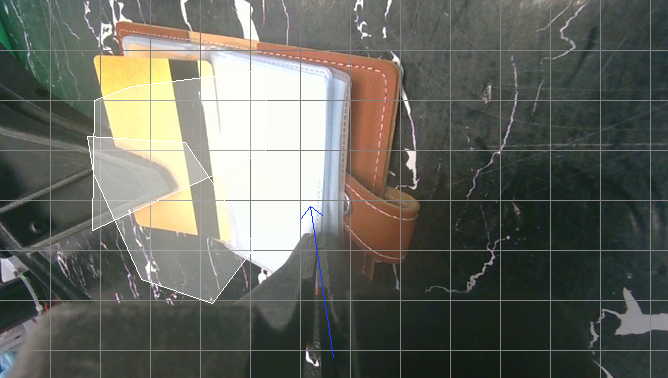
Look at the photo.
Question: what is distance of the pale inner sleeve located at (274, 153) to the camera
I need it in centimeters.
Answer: 14.1 centimeters

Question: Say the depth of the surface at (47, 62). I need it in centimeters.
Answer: 26.5 centimeters

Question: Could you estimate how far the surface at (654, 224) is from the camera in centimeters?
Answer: 9.3 centimeters

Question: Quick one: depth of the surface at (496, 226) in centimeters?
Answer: 11.5 centimeters

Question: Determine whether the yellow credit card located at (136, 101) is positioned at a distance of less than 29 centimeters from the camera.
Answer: yes

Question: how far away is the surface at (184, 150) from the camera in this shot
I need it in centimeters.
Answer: 16.4 centimeters

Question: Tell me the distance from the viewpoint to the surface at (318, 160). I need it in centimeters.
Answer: 13.0 centimeters

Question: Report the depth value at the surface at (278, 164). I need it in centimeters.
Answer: 14.2 centimeters

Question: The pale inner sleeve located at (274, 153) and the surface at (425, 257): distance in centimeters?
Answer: 6.7 centimeters

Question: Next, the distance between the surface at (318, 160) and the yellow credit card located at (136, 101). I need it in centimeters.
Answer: 9.0 centimeters

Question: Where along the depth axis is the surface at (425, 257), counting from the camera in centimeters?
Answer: 13.4 centimeters

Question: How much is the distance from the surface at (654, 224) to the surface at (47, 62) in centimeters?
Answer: 35.0 centimeters

